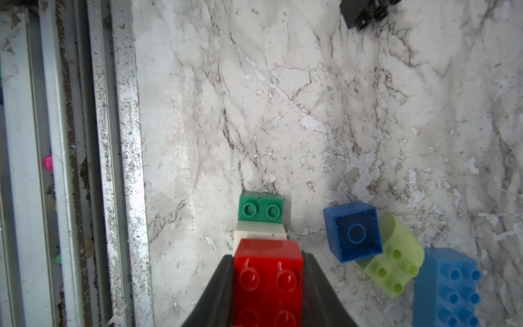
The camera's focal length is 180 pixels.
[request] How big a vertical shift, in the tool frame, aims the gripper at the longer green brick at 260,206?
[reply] 0.6 centimeters up
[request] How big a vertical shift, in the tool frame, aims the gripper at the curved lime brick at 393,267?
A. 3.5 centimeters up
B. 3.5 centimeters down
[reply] B. 3.5 centimeters down
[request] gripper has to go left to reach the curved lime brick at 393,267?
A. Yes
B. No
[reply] B. No
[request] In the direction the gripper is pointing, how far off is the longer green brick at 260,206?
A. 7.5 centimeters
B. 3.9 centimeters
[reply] B. 3.9 centimeters
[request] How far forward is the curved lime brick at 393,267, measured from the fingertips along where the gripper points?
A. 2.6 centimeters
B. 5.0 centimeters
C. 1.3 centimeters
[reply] A. 2.6 centimeters
